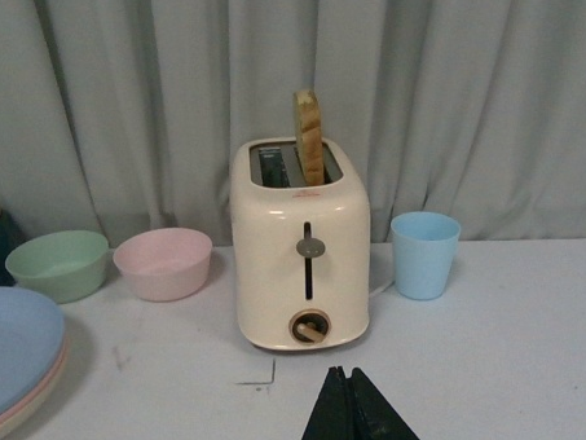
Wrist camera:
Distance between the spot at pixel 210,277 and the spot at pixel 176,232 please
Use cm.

7.7

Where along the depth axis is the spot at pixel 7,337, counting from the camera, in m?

0.522

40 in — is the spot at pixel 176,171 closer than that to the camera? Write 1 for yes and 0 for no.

1

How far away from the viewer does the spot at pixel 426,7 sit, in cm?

56.3

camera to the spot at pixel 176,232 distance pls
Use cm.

67.0

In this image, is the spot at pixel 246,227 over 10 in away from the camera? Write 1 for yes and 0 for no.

1

